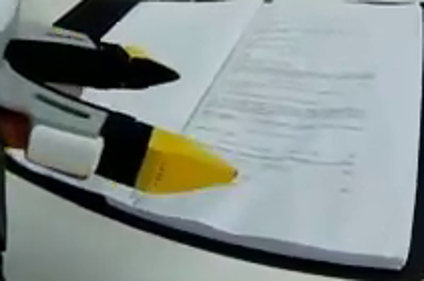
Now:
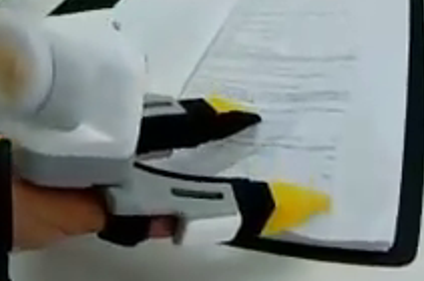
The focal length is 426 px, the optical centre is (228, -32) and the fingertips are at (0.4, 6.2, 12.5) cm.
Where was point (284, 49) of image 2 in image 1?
[301, 65]
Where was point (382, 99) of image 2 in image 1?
[398, 117]
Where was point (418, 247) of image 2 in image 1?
out of view
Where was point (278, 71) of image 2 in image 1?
[295, 86]
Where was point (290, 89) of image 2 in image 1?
[308, 105]
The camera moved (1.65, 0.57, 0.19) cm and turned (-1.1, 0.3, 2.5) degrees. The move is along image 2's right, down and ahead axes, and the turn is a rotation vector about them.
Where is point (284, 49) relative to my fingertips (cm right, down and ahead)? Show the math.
In image 1: (301, 65)
Lens distortion: too large to triangulate
Depth ≈ 37.1 cm
Right of the camera = (x − centre x) × depth ÷ focal length = (284 − 228) × 37.1 ÷ 426 = 4.9 cm
Down from the camera = (y − centre y) × depth ÷ focal length = (49 − (-32)) × 37.1 ÷ 426 = 7.1 cm
Offset = (right, down, depth) − fingertips = (4.9, 7.1, 37.1) − (0.4, 6.2, 12.5) = (4.5, 0.9, 24.6) cm
Would the fingertips close on that exact spot? no
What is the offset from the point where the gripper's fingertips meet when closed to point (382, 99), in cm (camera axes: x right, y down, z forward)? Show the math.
In image 1: (398, 117)
Lens distortion: too large to triangulate
Depth ≈ 28.7 cm
Right of the camera ≈ 11.3 cm
Down from the camera ≈ 9.6 cm
Offset = (right, down, depth) − fingertips = (11.3, 9.6, 28.7) − (0.4, 6.2, 12.5) = (10.9, 3.4, 16.2) cm
Would the fingertips close on that exact spot? no
